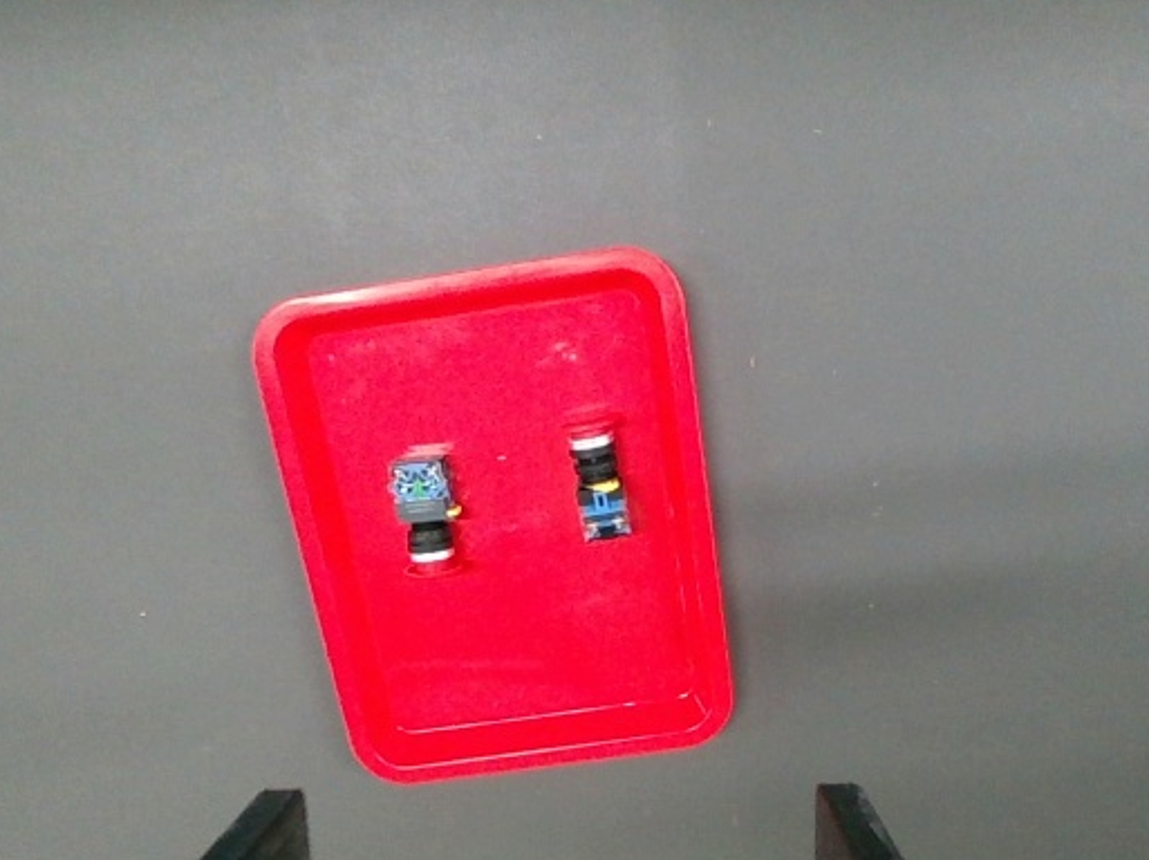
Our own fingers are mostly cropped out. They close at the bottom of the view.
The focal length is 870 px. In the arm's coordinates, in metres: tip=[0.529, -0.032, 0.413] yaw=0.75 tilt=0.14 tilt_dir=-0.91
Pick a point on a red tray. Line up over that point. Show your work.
Red tray: pixel (556, 650)
Where the gripper would land: (611, 473)
Error right in the picture ≈ -0.041 m
Error up in the picture ≈ -0.131 m
Picture right, in the arm's axes = (cos(yaw), sin(yaw)) = (cos(0.75), sin(0.75)) = (0.732, 0.682)
Picture up, in the arm's axes = (-sin(yaw), cos(yaw)) = (-0.682, 0.732)
Move = error right × picture right + error up × picture up = -0.041 × (0.732, 0.682) + (-0.131) × (-0.682, 0.732) = (0.059, -0.124) m
Goal = tip + move = (0.529, -0.032) + (0.059, -0.124) = (0.588, -0.156) m
Distance to move = √(0.059² + (-0.124)²) = 0.137 m
Lined up to begin with (within 0.02 m)? 0.137 ≥ 0.02, so no
